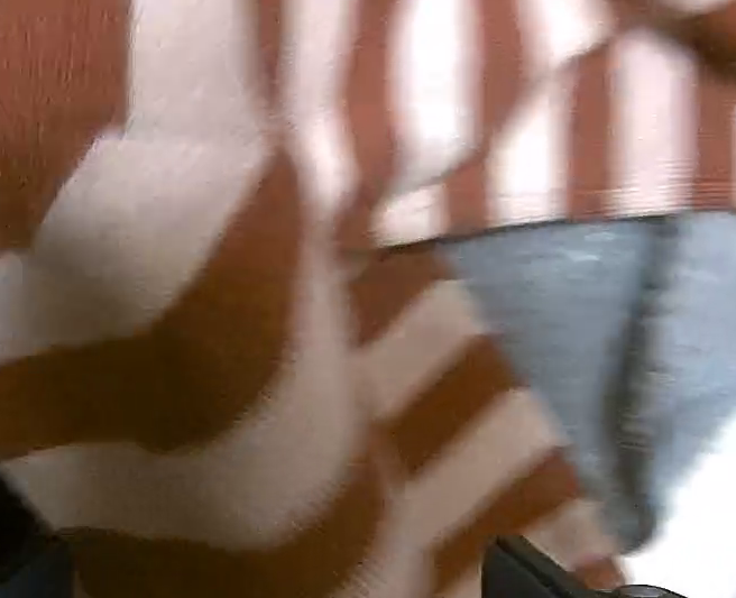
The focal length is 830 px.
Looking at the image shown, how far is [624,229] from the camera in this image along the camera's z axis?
0.19m

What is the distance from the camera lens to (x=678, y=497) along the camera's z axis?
197 millimetres

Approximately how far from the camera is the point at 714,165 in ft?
0.58

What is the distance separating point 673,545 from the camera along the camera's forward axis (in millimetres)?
200

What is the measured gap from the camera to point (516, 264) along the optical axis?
0.630ft

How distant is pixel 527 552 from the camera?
11.9 cm

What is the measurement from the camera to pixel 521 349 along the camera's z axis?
193mm

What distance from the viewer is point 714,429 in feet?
0.63

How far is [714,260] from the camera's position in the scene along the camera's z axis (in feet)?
0.59
